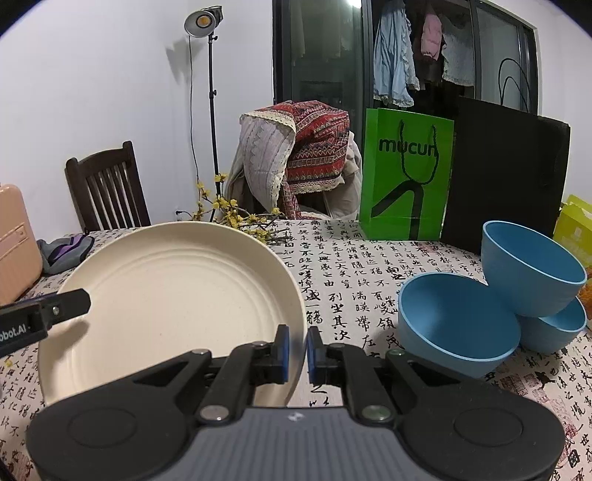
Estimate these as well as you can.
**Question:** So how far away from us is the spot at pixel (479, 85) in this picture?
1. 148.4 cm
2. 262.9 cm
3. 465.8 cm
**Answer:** 1

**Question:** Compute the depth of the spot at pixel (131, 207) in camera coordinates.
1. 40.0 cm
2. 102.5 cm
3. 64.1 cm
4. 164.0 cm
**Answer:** 2

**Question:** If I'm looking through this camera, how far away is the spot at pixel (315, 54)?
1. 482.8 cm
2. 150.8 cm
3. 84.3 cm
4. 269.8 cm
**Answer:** 2

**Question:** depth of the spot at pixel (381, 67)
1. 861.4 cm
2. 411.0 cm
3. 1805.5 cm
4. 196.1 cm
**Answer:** 4

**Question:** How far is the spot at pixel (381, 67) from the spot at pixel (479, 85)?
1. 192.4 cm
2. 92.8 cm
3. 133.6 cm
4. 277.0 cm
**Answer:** 2

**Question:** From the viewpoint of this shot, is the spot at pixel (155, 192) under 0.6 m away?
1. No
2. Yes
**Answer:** 1

